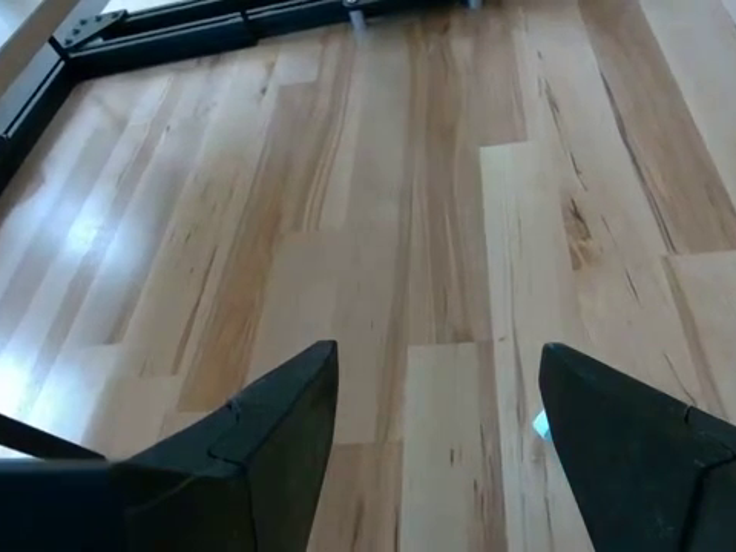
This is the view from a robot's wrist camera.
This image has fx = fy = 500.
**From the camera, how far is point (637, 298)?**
Approximately 0.234 metres.

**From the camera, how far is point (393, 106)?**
Approximately 0.375 metres.

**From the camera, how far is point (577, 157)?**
Approximately 0.298 metres.

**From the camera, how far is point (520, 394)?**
Approximately 0.224 metres.

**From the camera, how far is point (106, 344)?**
Approximately 0.311 metres.

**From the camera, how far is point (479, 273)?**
Approximately 0.268 metres.

